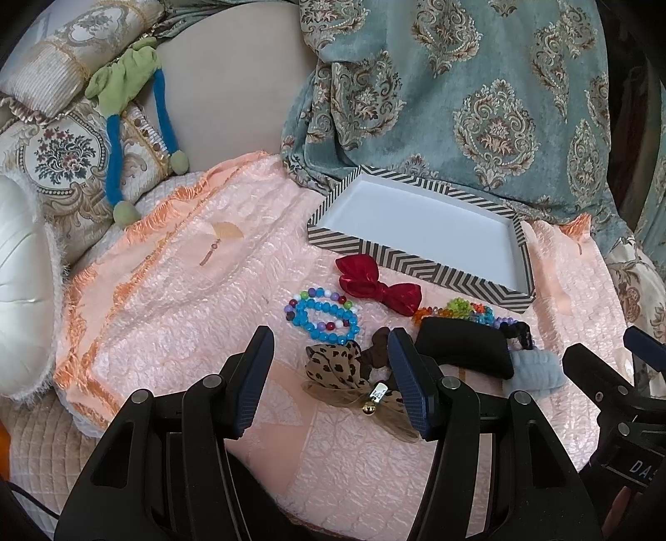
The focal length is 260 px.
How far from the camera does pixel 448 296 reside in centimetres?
30.3

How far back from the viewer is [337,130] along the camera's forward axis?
18.37 inches

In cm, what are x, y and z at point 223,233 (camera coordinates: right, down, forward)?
(-17.3, -6.4, 39.1)

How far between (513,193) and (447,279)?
35.3 centimetres

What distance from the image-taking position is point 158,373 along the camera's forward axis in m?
0.208

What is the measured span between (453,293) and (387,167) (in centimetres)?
32.0

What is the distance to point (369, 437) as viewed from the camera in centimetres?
18.5

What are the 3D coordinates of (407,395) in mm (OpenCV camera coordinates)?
(29, 45, 84)

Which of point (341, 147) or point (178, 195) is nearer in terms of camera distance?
point (178, 195)

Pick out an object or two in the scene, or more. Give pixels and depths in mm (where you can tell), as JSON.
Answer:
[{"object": "leopard-print bow", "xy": [337, 366], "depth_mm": 205}, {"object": "red bow", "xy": [377, 285], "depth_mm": 285}, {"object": "blue bead bracelet", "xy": [329, 318]}]

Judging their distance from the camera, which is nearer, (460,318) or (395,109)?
(460,318)

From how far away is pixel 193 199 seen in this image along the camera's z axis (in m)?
0.458

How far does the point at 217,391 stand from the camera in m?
0.068

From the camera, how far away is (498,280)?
1.046 ft

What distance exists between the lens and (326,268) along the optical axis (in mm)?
332

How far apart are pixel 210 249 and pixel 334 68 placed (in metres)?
0.414

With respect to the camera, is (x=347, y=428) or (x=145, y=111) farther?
(x=145, y=111)

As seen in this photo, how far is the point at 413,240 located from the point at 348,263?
0.439 ft
